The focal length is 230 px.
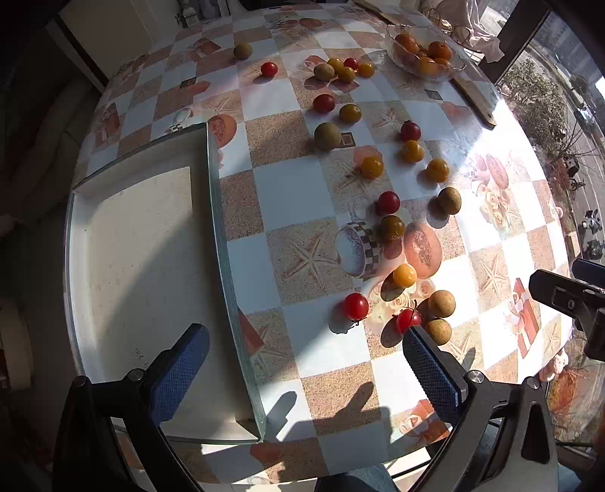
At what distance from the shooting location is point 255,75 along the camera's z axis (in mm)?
234

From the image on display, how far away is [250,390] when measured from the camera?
0.16m

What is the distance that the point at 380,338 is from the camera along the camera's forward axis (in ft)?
0.62

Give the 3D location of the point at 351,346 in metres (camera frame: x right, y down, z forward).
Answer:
(0.041, 0.076, 0.189)

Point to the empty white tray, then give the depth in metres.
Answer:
[143,257], 0.197 metres

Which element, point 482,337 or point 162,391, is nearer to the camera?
point 162,391

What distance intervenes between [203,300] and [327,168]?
0.551ft

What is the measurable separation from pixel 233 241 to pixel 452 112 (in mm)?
325

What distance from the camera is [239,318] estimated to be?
0.635ft

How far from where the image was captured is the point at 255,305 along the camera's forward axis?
0.640ft

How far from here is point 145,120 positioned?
0.752 feet

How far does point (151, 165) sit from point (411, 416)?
0.39 m

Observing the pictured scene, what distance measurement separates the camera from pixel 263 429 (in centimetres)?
15.8

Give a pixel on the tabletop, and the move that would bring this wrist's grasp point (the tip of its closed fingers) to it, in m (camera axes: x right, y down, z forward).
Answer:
[295,193], offset (-0.008, -0.094, 0.078)

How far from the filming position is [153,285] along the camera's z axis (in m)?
0.19

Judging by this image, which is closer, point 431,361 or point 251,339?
point 431,361

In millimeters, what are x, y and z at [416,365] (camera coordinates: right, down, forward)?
(51, 49, 91)

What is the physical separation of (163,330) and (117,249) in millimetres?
108
